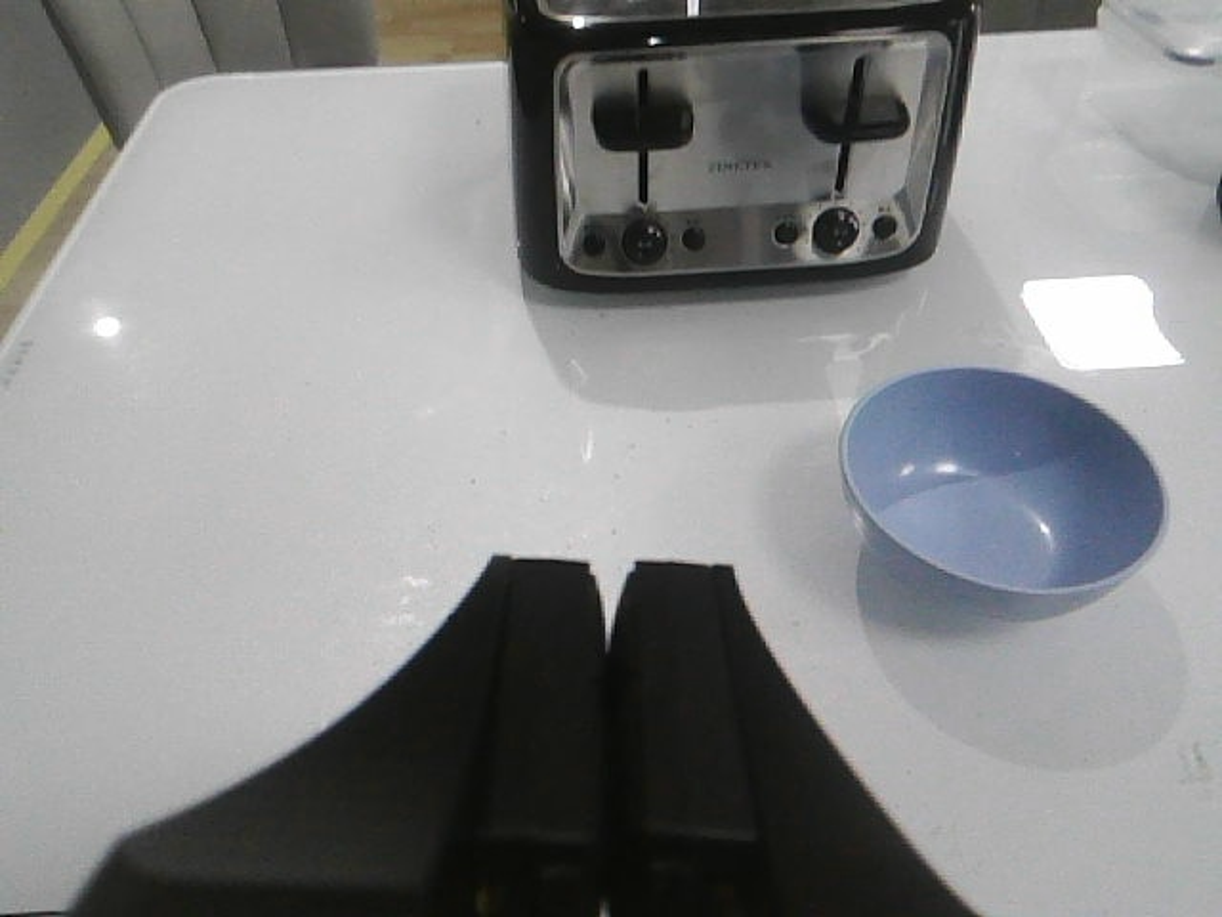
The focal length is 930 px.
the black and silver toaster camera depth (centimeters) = 49.9
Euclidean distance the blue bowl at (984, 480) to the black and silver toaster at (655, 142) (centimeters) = 24.3
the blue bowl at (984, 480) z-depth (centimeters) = 46.9
